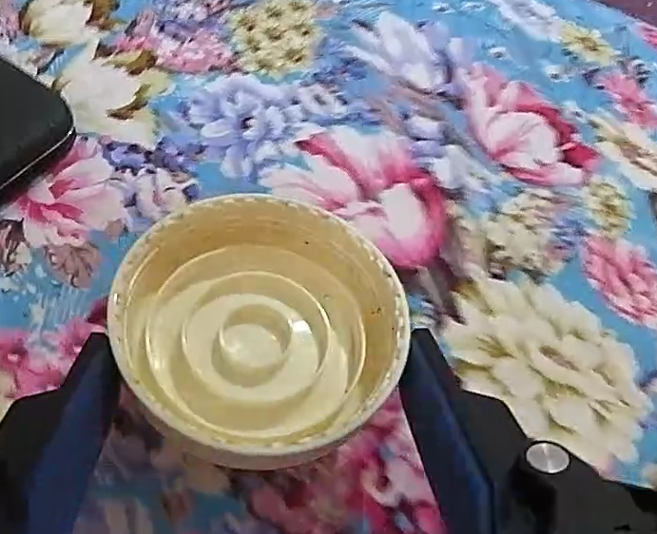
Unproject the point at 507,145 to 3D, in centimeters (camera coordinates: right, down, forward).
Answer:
(6.8, -4.4, 21.0)

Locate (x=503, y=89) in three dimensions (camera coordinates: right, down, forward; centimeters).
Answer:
(7.3, -7.1, 22.7)

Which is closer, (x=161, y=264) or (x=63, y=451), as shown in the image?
(x=63, y=451)

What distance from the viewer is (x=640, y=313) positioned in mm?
180

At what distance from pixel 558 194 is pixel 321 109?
0.09 m

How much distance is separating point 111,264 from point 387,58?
0.14m

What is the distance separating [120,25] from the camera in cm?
21.0

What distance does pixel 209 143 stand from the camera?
185mm

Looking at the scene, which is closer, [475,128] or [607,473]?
[607,473]

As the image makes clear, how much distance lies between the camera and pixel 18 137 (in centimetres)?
15.9

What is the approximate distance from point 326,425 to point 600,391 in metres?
0.10

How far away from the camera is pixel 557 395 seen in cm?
15.7

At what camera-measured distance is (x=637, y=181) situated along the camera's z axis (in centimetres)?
21.1

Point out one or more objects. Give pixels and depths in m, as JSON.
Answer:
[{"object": "cream round plastic lid", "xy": [258, 327], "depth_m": 0.115}, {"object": "floral blanket", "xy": [543, 165], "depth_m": 0.208}]

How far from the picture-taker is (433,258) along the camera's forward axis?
0.580 feet

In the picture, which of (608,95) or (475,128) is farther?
(608,95)

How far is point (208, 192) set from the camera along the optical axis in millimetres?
174

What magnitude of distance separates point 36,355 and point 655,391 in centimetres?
17.9
